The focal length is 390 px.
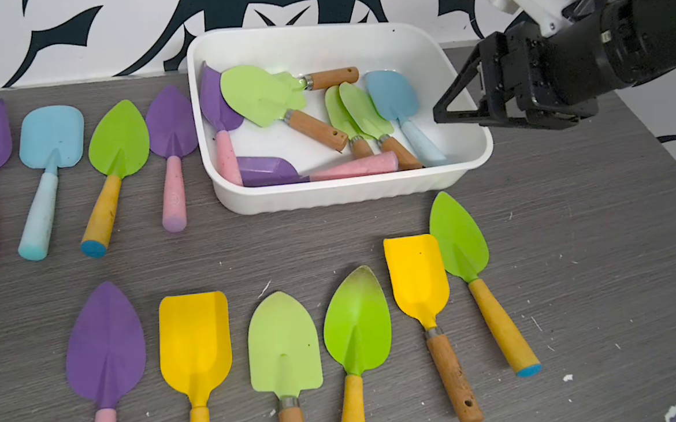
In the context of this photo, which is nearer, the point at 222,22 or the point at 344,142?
the point at 344,142

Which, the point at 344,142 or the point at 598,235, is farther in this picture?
the point at 598,235

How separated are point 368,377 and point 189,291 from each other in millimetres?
202

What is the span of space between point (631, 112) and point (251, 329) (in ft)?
2.370

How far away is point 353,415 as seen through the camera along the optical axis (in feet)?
1.147

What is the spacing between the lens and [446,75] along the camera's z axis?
0.567m

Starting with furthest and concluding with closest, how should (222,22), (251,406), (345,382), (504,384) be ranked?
(222,22) > (504,384) > (345,382) > (251,406)

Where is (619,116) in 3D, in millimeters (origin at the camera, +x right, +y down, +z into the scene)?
(446, -141, 741)

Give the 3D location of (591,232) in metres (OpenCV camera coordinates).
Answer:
(0.322, 0.030, 0.580)

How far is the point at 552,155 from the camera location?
0.647 metres

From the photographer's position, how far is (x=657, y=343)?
1.681ft

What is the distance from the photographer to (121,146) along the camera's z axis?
0.446m

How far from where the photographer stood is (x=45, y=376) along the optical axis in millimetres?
305

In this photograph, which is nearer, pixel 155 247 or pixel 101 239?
pixel 101 239

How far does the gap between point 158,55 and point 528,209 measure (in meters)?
0.558

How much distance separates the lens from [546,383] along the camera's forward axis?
0.448 meters

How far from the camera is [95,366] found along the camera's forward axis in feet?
1.038

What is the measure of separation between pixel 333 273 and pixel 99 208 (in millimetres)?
267

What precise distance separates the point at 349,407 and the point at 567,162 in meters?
0.487

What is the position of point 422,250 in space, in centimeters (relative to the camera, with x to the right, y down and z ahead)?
(9.2, 4.4, 47.2)

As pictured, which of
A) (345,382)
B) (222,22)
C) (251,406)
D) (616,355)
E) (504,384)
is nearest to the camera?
(251,406)

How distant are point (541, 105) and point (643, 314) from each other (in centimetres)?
33.5

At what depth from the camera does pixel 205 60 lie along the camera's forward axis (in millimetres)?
503
